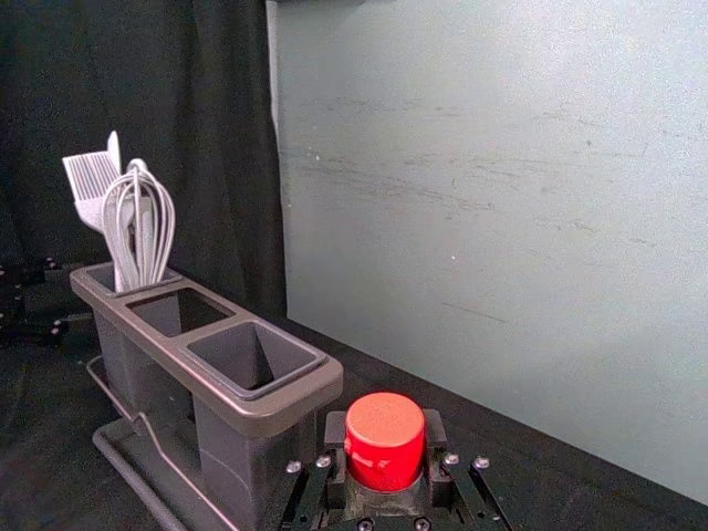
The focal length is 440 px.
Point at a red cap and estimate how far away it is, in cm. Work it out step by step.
Position in the image: (384, 440)
Edge pixels: (384, 392), (384, 492)
Size in pixels = 492 − 392 = 100 px
Actual size ≈ 3.0 cm
Depth = focal length × actual size ÷ size in pixels = 440 × 3.0 ÷ 100 = 13.2 cm
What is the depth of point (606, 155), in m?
0.579
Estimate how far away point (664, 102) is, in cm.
52.7
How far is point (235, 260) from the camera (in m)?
1.007
